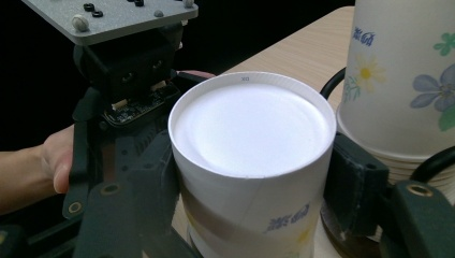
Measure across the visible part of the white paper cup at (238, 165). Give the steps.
True span ≈ 4.7 cm
Edges: (177, 165), (327, 165)
Span in the image = 327 - 177 = 150 px
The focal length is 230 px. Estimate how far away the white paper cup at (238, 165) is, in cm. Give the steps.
Depth = focal length * true span / span in the image = 230 * 4.7 / 150 = 7.2 cm
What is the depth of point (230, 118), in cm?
8.1
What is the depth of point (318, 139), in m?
0.074
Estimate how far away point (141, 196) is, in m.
0.070
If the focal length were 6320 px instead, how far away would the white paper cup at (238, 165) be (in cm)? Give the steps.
Depth = focal length * true span / span in the image = 6320 * 4.7 / 150 = 198.0 cm
